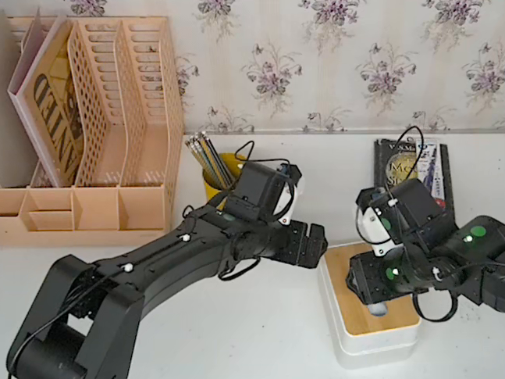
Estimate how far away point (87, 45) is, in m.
1.075
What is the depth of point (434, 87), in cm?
119.8
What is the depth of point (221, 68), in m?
1.154
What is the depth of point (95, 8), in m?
1.053
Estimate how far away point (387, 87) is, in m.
1.201
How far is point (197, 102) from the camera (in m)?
1.214
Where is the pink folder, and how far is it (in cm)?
(40, 32), 103.7 cm
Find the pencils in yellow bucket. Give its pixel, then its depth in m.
(208, 158), 0.988 m
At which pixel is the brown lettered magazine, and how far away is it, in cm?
(51, 84), 95.4 cm
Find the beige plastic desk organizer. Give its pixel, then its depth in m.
(104, 94), 1.170 m
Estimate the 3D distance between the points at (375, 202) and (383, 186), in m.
0.475
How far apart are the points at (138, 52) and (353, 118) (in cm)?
46.8
